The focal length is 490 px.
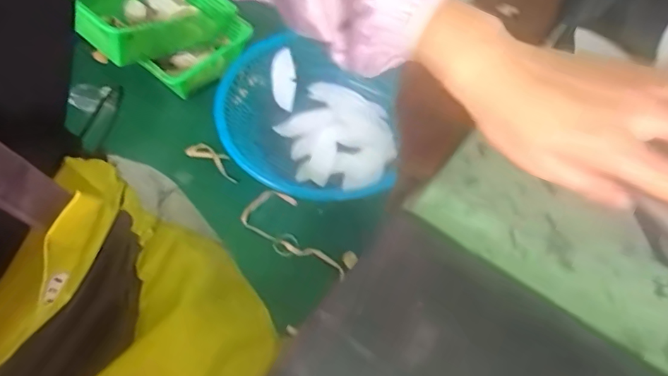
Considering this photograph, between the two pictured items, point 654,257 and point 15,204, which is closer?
point 15,204

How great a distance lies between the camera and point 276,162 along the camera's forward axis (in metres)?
1.302

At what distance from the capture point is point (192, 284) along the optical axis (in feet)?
1.328

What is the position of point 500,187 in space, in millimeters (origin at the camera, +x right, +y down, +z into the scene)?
(135, 0, 399)

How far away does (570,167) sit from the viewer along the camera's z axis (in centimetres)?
27.7

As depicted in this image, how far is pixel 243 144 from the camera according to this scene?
131.2 centimetres

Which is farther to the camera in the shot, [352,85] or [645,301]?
[352,85]

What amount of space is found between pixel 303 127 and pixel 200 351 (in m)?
1.003

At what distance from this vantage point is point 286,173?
1283 millimetres

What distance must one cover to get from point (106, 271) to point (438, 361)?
0.939ft

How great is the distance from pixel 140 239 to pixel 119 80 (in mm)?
1040

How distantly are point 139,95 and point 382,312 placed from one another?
121.1 centimetres

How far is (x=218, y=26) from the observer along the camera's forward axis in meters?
1.393

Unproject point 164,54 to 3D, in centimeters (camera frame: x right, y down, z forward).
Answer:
(-45.7, -36.2, 132.5)

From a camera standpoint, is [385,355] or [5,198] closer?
[5,198]

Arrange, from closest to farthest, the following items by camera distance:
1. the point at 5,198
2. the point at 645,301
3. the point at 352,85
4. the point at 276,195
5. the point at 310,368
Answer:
the point at 5,198, the point at 310,368, the point at 645,301, the point at 276,195, the point at 352,85

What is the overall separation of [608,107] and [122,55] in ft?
3.834

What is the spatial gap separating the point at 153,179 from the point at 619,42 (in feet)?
1.391

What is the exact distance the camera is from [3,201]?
0.725 ft

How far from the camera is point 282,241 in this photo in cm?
117.2

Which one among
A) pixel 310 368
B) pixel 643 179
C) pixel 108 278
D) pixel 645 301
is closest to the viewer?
pixel 643 179

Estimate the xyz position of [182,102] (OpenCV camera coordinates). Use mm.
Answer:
(-417, -234, 1348)

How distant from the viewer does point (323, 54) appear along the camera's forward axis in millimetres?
1430
